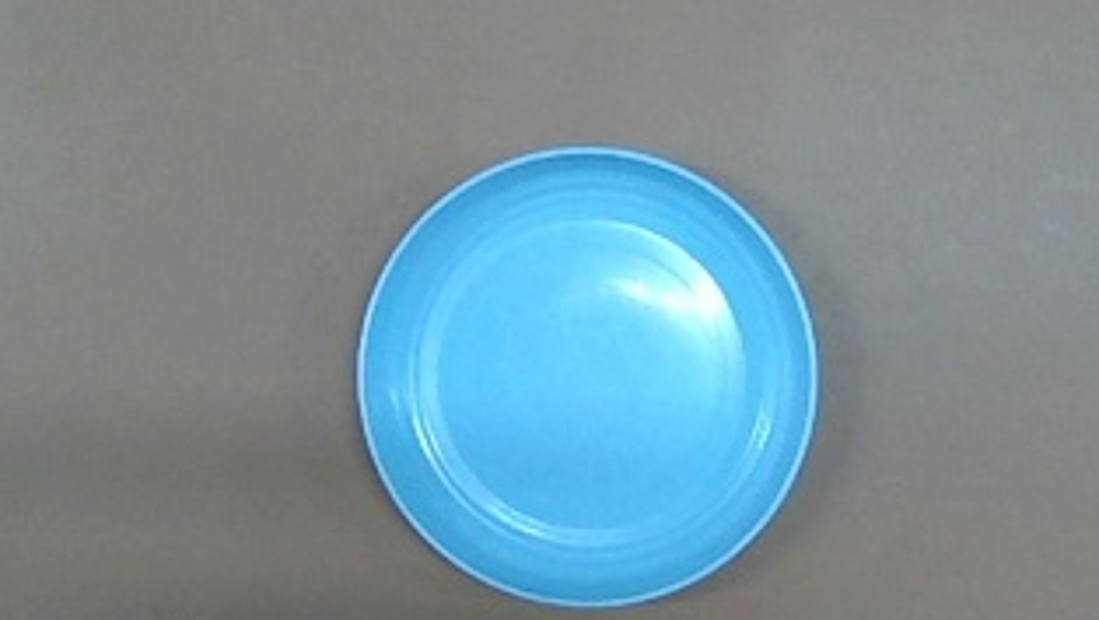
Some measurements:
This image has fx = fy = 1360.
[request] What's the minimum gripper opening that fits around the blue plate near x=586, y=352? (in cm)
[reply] 19.7
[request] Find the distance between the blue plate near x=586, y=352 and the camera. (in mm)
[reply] 599
